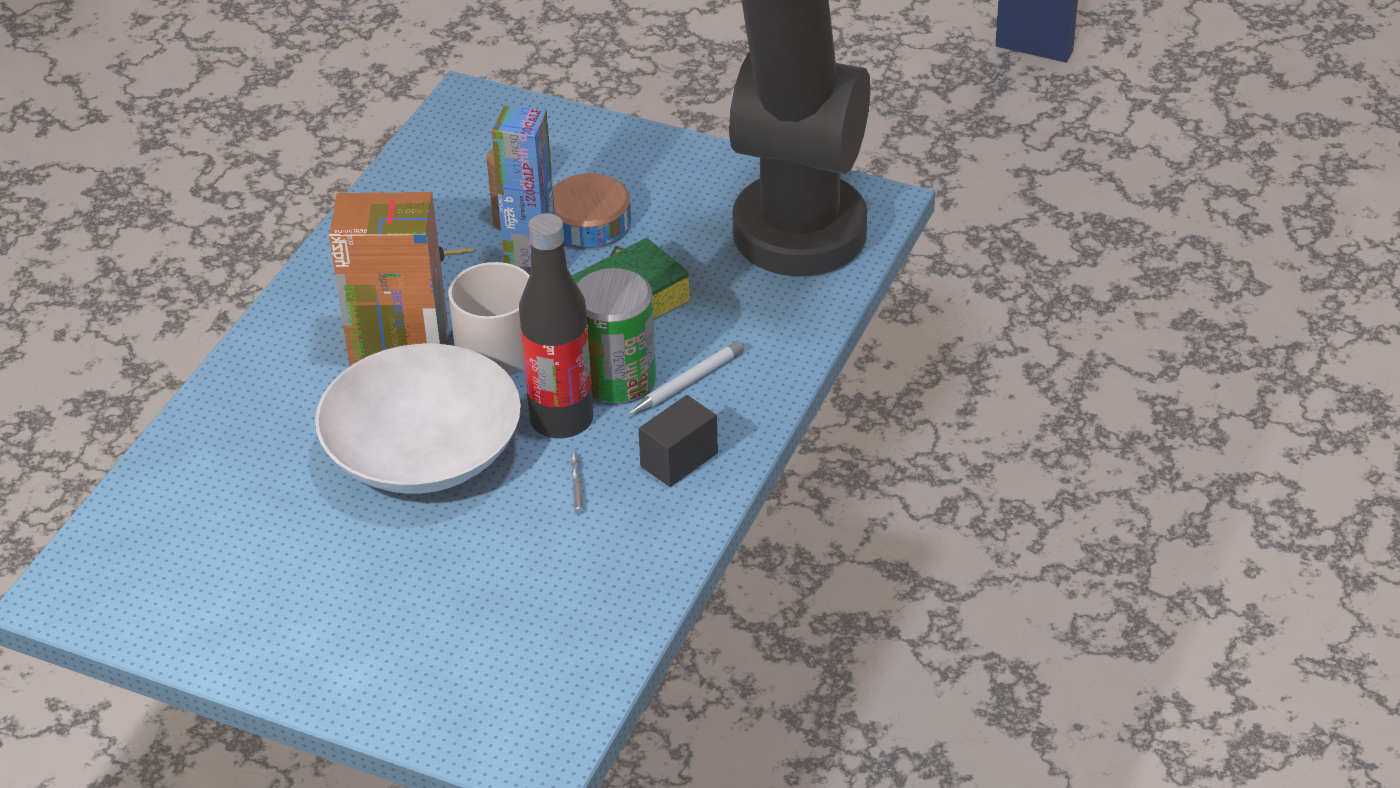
Is it point <1380, 483> or the box at <521, 178> that's closer to the camera? Format: JSON Answer: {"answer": "box at <521, 178>"}
How distant is the bowl at <418, 417> from the box at <521, 178>? (Unit: meters) Format: JSON Answer: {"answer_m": 0.25}
Compared with point <780, 257>, is point <135, 736> farther from the camera? Format: JSON Answer: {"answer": true}
